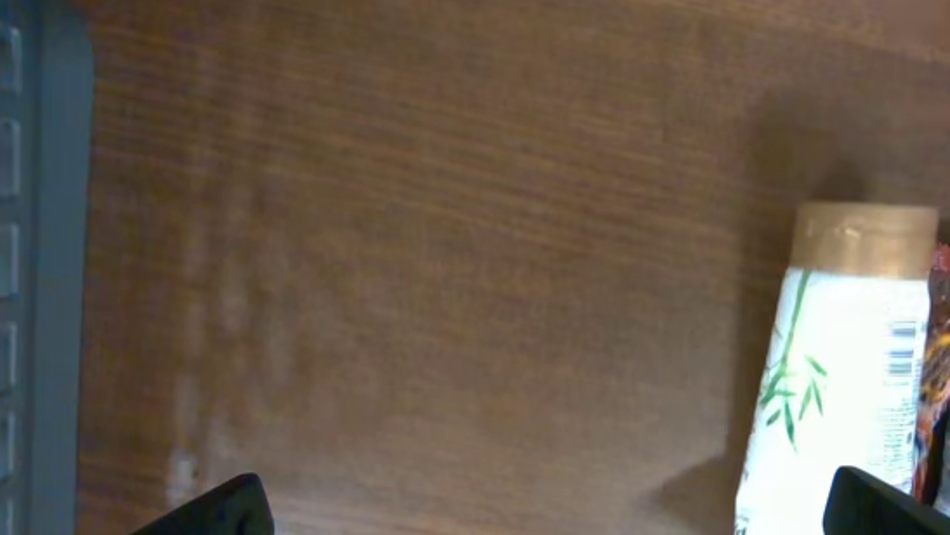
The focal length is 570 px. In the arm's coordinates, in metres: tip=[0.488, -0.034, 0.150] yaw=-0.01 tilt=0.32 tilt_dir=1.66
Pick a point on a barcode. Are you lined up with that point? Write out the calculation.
Barcode: at (898, 358)
Going straight down, the gripper lands at: (562, 329)
Error right in the image ≈ 0.121 m
Error up in the image ≈ 0.002 m
Image right, in the arm's axes = (cos(yaw), sin(yaw)) = (cos(-0.01), sin(-0.01)) = (1.000, -0.010)
Image up, in the arm's axes = (-sin(yaw), cos(yaw)) = (0.010, 1.000)
Move = error right × image right + error up × image up = 0.121 × (1.000, -0.010) + 0.002 × (0.010, 1.000) = (0.121, 0.001) m
New position = tip + move = (0.488, -0.034) + (0.121, 0.001) = (0.609, -0.033) m
Distance to move = √(0.121² + 0.001²) = 0.121 m
Lined up (within 0.02 m)? 0.121 ≥ 0.02, so no
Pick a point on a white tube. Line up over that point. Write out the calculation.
White tube: at (829, 398)
Going straight down, the gripper lands at: (562, 329)
Error right in the image ≈ 0.099 m
Error up in the image ≈ -0.015 m
Image right, in the arm's axes = (cos(yaw), sin(yaw)) = (cos(-0.01), sin(-0.01)) = (1.000, -0.010)
Image up, in the arm's axes = (-sin(yaw), cos(yaw)) = (0.010, 1.000)
Move = error right × image right + error up × image up = 0.099 × (1.000, -0.010) + (-0.015) × (0.010, 1.000) = (0.099, -0.016) m
New position = tip + move = (0.488, -0.034) + (0.099, -0.016) = (0.587, -0.050) m
Distance to move = √(0.099² + (-0.016)²) = 0.100 m
Lined up to begin with (within 0.02 m)? 0.100 ≥ 0.02, so no
